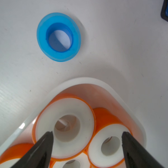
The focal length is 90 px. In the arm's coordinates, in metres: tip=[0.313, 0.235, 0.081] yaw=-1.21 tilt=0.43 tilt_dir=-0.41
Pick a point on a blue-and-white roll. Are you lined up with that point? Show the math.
Blue-and-white roll: at (58, 37)
Where the gripper would land: (81, 125)
Offset right in the image ≈ -0.021 m
Offset up in the image ≈ 0.105 m
Image right, in the arm's axes = (cos(yaw), sin(yaw)) = (cos(-1.21), sin(-1.21)) = (0.353, -0.936)
Image up, in the arm's axes = (-sin(yaw), cos(yaw)) = (0.936, 0.353)
Move = offset right * image right + offset up * image up = -0.021 * (0.353, -0.936) + 0.105 * (0.936, 0.353) = (0.091, 0.057) m
New position = tip + move = (0.313, 0.235) + (0.091, 0.057) = (0.404, 0.292) m
Length of the move = sqrt(0.091^2 + 0.057^2) = 0.107 m
Lined up (within 0.02 m)? 0.107 >= 0.02, so no
